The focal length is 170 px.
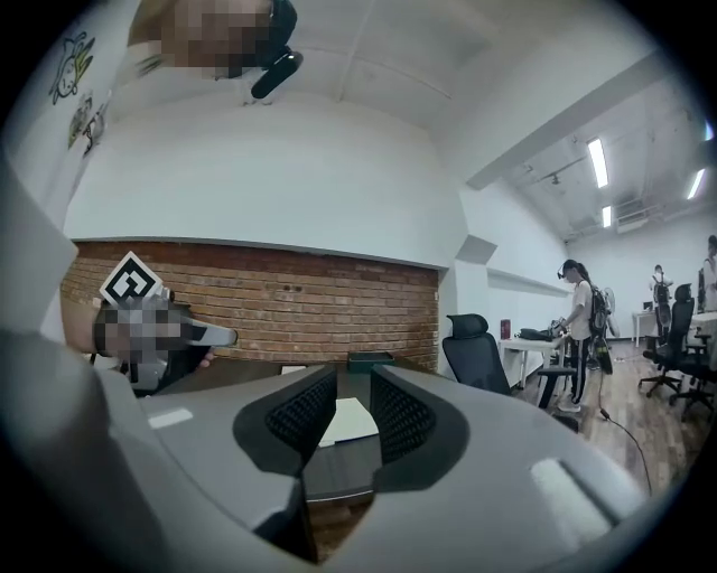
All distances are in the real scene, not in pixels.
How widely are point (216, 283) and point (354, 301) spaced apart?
86.1 centimetres

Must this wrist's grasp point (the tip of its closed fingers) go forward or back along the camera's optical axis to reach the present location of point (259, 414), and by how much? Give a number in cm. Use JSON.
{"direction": "back", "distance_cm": 5.7}

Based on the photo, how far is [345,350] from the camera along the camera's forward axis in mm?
1022

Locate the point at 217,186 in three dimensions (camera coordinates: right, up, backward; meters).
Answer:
(-0.840, 0.591, -0.765)

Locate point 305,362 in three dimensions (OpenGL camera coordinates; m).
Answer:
(-0.309, -0.470, -0.938)

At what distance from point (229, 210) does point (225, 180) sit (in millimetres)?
231

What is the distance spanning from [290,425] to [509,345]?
7.363 feet

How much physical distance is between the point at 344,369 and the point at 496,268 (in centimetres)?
168.0

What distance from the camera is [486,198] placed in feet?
5.17

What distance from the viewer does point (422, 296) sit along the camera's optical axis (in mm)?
1256

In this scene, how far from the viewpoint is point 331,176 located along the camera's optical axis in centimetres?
99.4

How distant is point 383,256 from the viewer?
3.386 feet

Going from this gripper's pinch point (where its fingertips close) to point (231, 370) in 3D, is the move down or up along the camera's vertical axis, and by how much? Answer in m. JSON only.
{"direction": "down", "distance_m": 0.368}

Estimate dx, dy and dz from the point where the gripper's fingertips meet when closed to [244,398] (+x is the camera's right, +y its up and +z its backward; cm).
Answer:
(-4.1, 0.4, 5.1)

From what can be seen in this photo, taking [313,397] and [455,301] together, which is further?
[455,301]

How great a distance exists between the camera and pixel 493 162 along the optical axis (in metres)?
0.87

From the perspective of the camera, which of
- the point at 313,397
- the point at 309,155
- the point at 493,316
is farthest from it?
the point at 493,316

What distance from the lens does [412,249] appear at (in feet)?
3.64

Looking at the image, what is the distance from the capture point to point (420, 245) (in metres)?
1.14

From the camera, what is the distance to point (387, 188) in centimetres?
111.3

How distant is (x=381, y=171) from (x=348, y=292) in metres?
0.93

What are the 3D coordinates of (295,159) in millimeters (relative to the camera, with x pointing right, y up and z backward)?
(-408, 825, -935)

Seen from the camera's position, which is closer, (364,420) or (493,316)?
(364,420)

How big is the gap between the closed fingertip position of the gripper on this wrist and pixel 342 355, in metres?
0.99

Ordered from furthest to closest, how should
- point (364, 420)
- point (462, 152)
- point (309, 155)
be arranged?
point (462, 152) > point (309, 155) > point (364, 420)

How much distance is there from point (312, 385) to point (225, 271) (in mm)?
1097

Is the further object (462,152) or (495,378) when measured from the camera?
(462,152)
